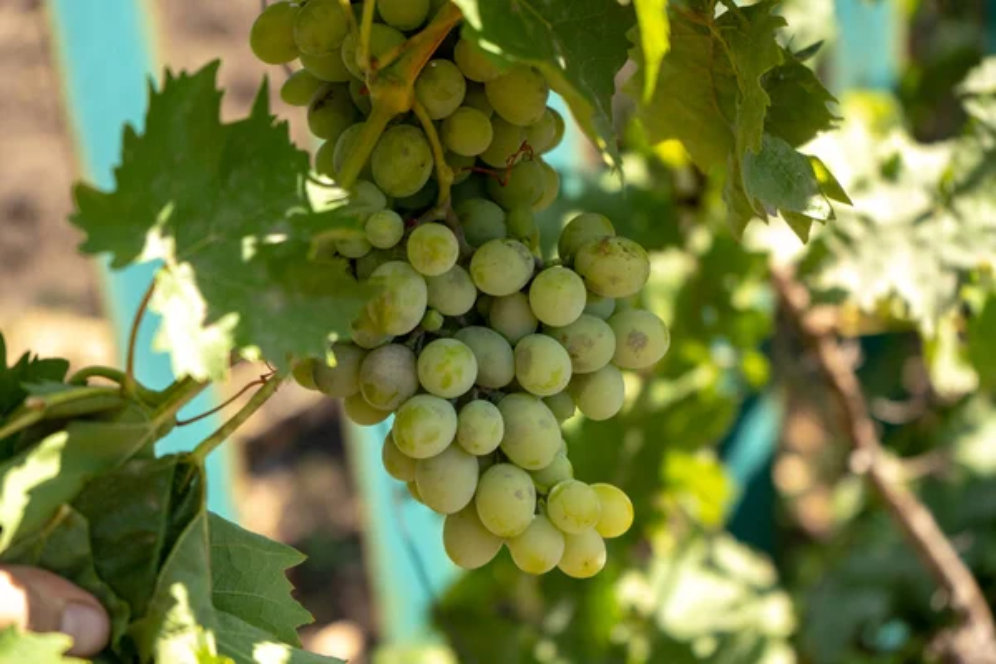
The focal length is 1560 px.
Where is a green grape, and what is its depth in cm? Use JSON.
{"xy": [613, 266], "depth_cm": 41.4}
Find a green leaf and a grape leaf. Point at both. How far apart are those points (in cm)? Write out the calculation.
Green leaf: pixel (254, 580), depth ≈ 42.5 cm
Grape leaf: pixel (221, 229), depth ≈ 39.3 cm
Offset across the image ≈ 9.3 cm
Depth offset = 42.5 − 39.3 = 3.2 cm
Straight-line distance = √(offset across the image² + depth offset²) = √(9.3² + 3.2²) = 9.8 cm
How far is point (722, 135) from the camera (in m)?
0.446
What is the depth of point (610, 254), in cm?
41.4
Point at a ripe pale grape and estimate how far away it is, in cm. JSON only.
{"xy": [528, 432], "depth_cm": 40.5}
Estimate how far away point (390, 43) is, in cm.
40.3
